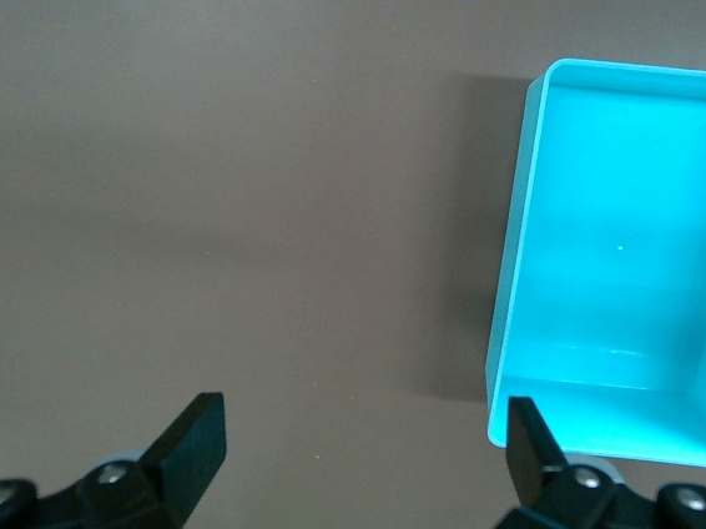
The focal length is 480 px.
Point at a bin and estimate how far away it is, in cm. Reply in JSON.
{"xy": [636, 267], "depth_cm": 47.0}
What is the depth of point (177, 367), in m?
0.52
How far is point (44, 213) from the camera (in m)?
0.48
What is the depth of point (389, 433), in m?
0.53
